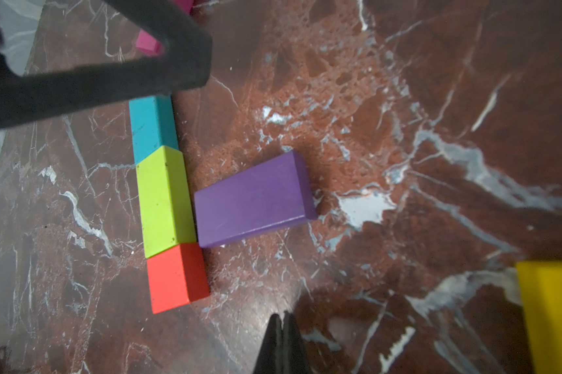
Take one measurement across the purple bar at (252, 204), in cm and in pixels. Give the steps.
True size ~ 2.9 cm
Opposite edges: (243, 171), (260, 233)
Apparent size = sqrt((260 - 243)**2 + (233 - 171)**2) = 64 px
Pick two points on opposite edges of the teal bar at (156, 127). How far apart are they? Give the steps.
True size ~ 3.2 cm
Opposite edges: (131, 132), (175, 125)
Apparent size = sqrt((175 - 131)**2 + (132 - 125)**2) = 45 px
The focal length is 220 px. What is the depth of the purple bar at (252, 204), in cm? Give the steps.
Depth = focal length * true size / apparent size = 220 * 2.9 / 64 = 10.0 cm
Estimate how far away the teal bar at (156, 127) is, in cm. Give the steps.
Depth = focal length * true size / apparent size = 220 * 3.2 / 45 = 15.6 cm
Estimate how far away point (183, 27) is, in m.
0.070
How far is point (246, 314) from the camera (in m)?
0.113
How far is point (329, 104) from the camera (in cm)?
10.6
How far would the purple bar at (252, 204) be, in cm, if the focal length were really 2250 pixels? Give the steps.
Depth = focal length * true size / apparent size = 2250 * 2.9 / 64 = 102.0 cm
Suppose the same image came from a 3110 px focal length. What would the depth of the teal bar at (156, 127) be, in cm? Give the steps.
Depth = focal length * true size / apparent size = 3110 * 3.2 / 45 = 221.2 cm
